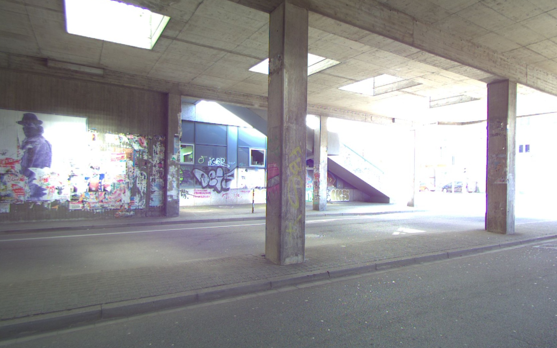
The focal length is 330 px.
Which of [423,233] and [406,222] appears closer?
[423,233]

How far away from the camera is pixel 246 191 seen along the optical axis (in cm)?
1794

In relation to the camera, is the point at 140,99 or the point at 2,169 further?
the point at 140,99

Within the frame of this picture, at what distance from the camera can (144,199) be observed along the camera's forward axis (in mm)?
12037

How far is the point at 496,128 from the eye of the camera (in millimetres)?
9051

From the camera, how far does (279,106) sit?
5.22 metres

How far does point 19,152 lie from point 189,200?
7386 millimetres

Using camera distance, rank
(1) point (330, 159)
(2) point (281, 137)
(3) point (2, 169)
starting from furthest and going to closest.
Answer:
1. (1) point (330, 159)
2. (3) point (2, 169)
3. (2) point (281, 137)

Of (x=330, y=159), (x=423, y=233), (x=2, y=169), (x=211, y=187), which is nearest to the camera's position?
(x=423, y=233)

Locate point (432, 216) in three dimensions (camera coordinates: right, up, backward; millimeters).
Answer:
(6319, -1664, -13470)

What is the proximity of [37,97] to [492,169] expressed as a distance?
13723 mm

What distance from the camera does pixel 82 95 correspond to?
11.0m

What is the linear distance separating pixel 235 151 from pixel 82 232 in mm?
9903

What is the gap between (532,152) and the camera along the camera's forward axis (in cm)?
4167

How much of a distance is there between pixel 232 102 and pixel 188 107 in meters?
3.29

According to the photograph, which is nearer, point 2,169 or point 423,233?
point 423,233

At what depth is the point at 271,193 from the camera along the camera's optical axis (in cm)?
535

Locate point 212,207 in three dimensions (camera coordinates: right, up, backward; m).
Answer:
(-3.01, -1.47, -14.98)

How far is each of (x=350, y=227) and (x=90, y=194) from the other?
8653mm

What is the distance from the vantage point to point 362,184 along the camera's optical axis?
2100 centimetres

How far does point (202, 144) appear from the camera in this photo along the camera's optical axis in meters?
16.7

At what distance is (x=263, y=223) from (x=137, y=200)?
797 centimetres

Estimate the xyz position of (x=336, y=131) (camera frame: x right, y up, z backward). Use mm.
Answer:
(3745, 2584, -21095)
